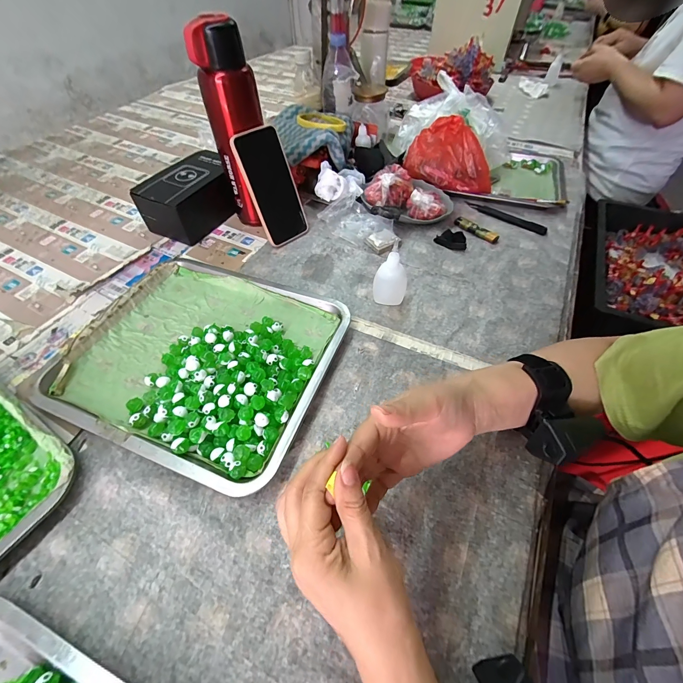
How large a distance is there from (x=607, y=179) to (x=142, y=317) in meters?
1.237

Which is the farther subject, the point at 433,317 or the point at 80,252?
the point at 80,252

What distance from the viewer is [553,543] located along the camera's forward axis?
33.1cm

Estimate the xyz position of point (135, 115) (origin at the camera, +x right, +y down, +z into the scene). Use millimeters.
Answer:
(-560, -616, 861)

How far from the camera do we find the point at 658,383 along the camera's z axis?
250mm

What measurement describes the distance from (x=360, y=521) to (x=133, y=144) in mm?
963

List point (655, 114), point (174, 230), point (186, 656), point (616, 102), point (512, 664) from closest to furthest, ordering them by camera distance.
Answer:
point (512, 664) → point (186, 656) → point (174, 230) → point (655, 114) → point (616, 102)

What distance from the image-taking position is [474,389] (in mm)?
264

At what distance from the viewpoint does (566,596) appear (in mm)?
294

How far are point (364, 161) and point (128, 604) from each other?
0.696 m

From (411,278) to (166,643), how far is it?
0.474 meters

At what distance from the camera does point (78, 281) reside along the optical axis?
487mm

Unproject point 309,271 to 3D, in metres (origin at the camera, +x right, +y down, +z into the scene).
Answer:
(-0.050, -0.110, 0.498)

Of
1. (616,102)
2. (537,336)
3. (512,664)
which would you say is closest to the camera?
(512,664)

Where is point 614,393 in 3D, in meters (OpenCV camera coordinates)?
(0.249, 0.047, 0.289)

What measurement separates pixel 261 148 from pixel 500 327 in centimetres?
42.6

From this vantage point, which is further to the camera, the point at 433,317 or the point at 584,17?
the point at 584,17

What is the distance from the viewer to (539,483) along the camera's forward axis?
1.008 ft

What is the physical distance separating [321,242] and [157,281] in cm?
26.0

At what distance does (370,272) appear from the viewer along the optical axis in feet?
1.613

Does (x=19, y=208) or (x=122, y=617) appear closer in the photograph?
(x=122, y=617)

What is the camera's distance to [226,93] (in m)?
0.427

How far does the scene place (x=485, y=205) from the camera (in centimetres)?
58.9
